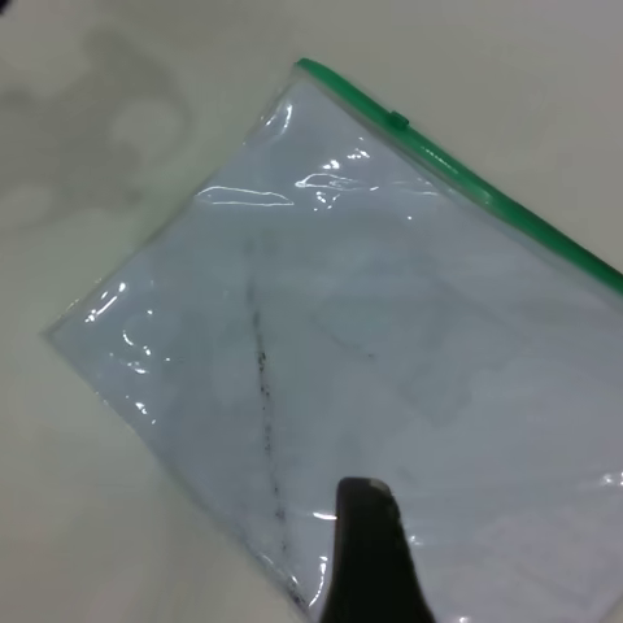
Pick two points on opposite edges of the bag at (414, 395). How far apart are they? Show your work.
Actual size: about 29.8 cm
Endpoints: (196, 192), (622, 590)
Size in pixels = sqrt((622 - 196)^2 + (590 - 192)^2) = 583 px
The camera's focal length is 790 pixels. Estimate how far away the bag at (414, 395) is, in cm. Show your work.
Distance = focal length * actual size / size in pixels = 790 * 29.8 / 583 = 40.4 cm
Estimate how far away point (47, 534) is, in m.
0.409
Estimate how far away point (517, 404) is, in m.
0.376
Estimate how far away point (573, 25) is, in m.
0.465
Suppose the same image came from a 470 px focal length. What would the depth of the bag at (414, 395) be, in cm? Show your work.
Distance = focal length * actual size / size in pixels = 470 * 29.8 / 583 = 24.0 cm
